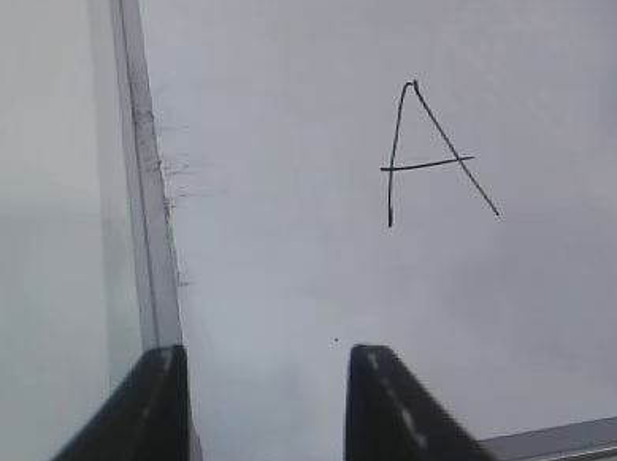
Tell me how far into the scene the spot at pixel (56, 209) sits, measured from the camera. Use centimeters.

around 39.2 centimeters

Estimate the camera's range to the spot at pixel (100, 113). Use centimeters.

around 43.4 centimeters

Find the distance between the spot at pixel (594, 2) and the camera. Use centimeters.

around 50.3 centimeters

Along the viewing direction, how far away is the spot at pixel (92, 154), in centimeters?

around 41.6 centimeters

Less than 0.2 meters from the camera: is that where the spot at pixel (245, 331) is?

no

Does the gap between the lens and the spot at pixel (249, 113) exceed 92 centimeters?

no

